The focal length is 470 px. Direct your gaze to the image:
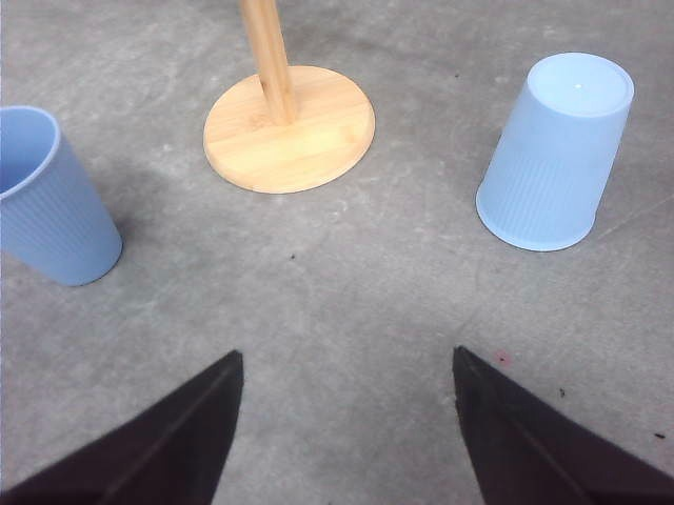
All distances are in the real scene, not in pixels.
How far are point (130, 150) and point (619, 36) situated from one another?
472 mm

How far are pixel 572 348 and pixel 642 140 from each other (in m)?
0.20

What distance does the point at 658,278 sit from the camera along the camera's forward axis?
316 millimetres

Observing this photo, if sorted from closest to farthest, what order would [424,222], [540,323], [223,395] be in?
[223,395]
[540,323]
[424,222]

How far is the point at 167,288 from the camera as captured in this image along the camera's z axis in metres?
0.34

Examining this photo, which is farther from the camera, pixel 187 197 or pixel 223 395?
pixel 187 197

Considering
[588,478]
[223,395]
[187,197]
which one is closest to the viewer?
[588,478]

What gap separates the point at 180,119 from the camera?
1.457 feet

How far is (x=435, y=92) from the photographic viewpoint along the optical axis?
0.44 m

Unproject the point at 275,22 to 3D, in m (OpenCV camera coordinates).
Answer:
(-0.050, -0.162, 0.339)

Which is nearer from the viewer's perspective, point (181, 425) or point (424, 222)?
point (181, 425)

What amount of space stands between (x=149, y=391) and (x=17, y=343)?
0.355ft

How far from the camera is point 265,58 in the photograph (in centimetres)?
35.3

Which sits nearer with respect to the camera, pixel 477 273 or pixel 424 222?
pixel 477 273

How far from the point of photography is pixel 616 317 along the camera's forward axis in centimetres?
30.3

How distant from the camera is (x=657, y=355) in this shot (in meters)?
0.29

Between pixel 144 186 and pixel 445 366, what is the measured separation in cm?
28.3

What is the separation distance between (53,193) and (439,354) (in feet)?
0.83

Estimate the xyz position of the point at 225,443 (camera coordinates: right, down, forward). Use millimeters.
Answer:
(-28, 44, 110)

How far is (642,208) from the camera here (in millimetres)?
347

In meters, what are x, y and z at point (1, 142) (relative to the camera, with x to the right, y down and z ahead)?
(-0.225, -0.071, 0.312)

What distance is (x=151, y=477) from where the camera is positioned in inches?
3.01

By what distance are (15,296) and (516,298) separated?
35.6 cm
